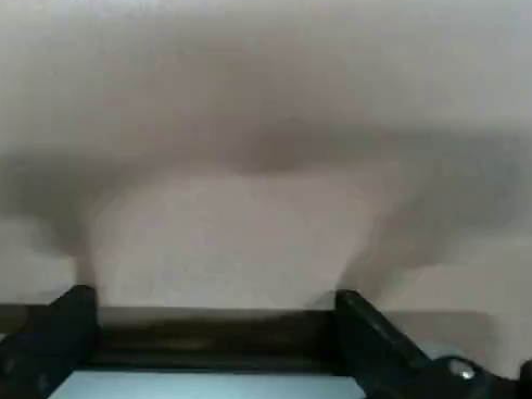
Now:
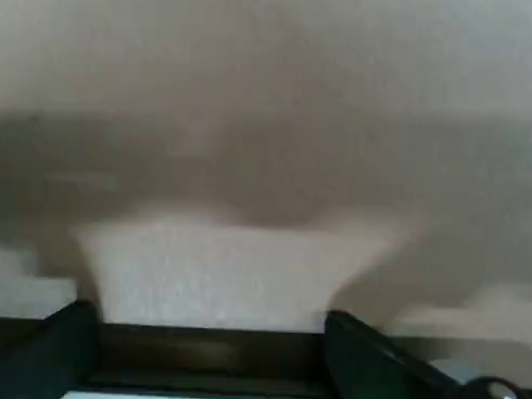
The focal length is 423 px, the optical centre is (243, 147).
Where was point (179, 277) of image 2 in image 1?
out of view
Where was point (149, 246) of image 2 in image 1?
out of view
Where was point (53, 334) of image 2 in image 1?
on the gripper
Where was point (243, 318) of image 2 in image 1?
out of view
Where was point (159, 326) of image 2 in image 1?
out of view
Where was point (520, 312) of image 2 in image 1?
out of view
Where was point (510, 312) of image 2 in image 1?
out of view
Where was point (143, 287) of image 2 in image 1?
out of view
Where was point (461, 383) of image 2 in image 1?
on the gripper
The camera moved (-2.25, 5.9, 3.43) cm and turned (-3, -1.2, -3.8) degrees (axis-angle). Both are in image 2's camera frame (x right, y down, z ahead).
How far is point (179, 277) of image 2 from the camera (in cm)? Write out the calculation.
Match in image 1: out of view, so can't triangulate
Estimated depth ≈ 12.6 cm
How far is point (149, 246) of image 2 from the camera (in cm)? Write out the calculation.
Match in image 1: out of view, so can't triangulate
Estimated depth ≈ 12.4 cm
